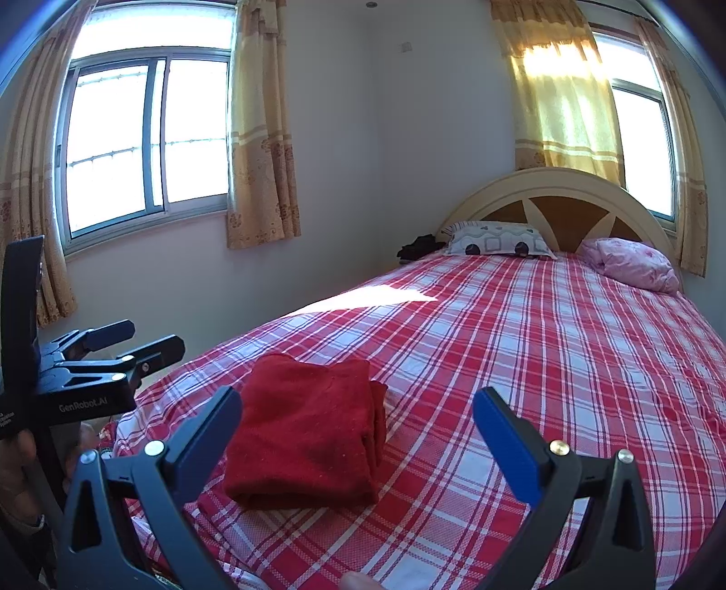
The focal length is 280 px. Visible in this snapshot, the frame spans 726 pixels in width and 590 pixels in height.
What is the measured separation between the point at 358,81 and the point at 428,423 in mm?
2353

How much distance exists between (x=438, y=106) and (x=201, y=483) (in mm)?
2238

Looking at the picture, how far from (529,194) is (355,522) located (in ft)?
6.10

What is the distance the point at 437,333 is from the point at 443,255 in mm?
830

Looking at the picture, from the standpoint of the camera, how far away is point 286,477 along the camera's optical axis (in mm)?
229

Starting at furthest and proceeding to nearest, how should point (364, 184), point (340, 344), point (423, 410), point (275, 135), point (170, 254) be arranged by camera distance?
point (364, 184), point (275, 135), point (170, 254), point (340, 344), point (423, 410)

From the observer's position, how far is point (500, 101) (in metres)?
1.26

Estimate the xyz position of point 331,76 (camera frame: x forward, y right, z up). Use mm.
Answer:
(1462, -166, 1675)

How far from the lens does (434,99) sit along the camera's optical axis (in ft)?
5.05

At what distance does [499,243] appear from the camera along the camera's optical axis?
4.051 feet

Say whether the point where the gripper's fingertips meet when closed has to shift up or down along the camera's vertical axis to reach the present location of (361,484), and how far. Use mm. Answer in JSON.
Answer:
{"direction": "down", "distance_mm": 129}

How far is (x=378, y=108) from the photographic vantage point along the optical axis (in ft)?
6.04

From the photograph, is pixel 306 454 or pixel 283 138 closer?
pixel 306 454

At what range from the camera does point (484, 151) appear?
4.921 ft

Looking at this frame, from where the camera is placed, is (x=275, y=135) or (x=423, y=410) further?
(x=275, y=135)

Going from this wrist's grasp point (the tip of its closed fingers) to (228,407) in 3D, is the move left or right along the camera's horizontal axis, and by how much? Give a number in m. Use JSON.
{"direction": "left", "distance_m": 0.053}

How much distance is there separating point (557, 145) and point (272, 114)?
1678 mm

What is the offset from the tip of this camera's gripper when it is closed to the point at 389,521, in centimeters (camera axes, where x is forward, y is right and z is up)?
(9.4, 3.5, -18.1)

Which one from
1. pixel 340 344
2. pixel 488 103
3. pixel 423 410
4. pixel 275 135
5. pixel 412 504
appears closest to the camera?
pixel 412 504

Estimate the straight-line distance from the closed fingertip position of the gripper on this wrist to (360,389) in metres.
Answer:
0.25

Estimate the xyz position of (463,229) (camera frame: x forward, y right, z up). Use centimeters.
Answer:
(136.3, 57.8, 43.3)

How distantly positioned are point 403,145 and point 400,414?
2068 millimetres

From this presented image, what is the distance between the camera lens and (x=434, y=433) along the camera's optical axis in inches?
13.28

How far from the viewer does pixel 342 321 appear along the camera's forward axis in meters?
0.67

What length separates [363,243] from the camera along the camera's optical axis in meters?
2.08

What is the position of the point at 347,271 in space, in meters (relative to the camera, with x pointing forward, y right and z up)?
(2.003, -0.053, 0.284)

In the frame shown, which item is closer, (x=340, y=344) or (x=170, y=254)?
(x=340, y=344)
